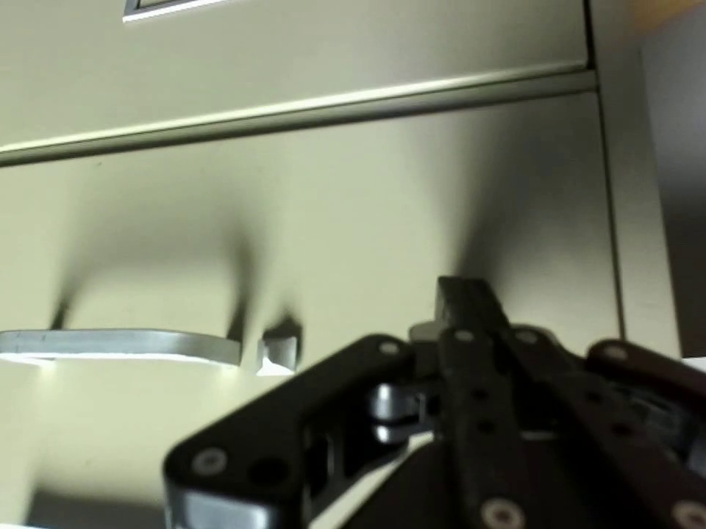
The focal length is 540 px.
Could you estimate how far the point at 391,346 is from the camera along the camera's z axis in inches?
4.65

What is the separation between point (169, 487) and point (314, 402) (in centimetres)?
2.9

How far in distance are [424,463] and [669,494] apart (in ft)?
0.115

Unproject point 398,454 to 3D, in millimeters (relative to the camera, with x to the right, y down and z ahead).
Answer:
(10, 44, 124)

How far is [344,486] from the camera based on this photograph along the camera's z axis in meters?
0.113

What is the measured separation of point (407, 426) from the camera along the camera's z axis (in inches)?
4.91

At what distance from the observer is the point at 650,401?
0.111m

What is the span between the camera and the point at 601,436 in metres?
0.087

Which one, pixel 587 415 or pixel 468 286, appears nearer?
pixel 587 415

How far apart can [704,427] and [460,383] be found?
4.9 centimetres

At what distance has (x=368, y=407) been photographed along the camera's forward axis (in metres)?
0.119

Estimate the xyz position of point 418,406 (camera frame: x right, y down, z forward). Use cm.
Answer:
(1.5, 3.3, 12.4)

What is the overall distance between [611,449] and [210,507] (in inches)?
2.43

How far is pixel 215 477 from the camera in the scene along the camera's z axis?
0.083 m

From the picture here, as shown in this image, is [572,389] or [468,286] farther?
[468,286]

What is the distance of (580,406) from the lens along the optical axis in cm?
9.5

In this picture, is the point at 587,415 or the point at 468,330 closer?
the point at 587,415

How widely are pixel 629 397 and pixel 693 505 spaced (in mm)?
44

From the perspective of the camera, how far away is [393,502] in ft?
0.267

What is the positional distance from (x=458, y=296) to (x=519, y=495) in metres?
0.083

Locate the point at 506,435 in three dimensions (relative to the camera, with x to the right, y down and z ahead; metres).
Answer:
(0.025, 0.028, 0.087)
